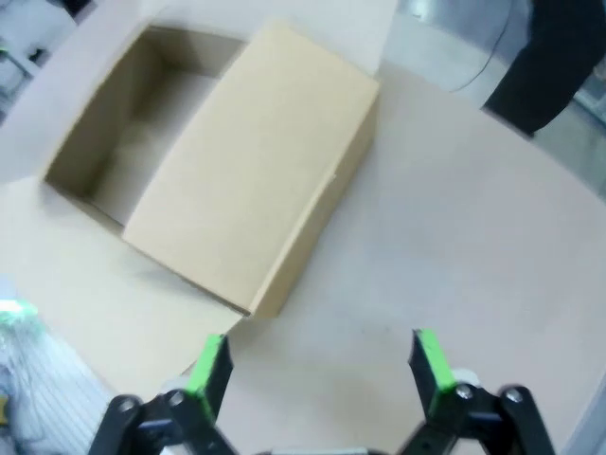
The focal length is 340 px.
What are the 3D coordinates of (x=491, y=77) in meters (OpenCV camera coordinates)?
(0.817, -0.684, 1.218)

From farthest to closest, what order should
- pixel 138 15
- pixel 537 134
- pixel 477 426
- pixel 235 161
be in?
pixel 537 134 > pixel 138 15 > pixel 235 161 > pixel 477 426

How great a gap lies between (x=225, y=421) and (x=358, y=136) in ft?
1.12

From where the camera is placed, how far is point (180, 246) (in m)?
0.26

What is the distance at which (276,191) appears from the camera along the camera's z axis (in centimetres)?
27.2

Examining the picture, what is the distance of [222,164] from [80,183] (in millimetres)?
312

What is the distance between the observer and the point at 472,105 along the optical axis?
1.281 ft

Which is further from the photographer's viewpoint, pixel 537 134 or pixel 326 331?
pixel 537 134

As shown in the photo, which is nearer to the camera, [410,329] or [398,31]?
[410,329]

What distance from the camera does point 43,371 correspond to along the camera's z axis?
54.4 centimetres

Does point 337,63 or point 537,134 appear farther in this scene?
point 537,134

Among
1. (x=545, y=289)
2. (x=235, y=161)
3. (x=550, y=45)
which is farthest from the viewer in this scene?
(x=550, y=45)

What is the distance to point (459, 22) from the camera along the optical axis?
1282mm

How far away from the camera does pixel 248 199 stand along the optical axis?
0.27m

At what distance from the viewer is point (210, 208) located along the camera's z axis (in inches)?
10.34

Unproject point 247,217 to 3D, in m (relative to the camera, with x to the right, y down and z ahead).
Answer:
(-0.044, -0.014, 0.267)

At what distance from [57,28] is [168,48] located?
105.32 inches

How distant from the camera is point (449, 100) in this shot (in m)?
0.40

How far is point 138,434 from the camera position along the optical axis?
0.08m

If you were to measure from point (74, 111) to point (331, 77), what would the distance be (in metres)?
0.51

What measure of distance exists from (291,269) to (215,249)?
84 millimetres

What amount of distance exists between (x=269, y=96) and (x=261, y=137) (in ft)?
0.13

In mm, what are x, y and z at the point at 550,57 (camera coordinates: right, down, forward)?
(687, -494, 678)
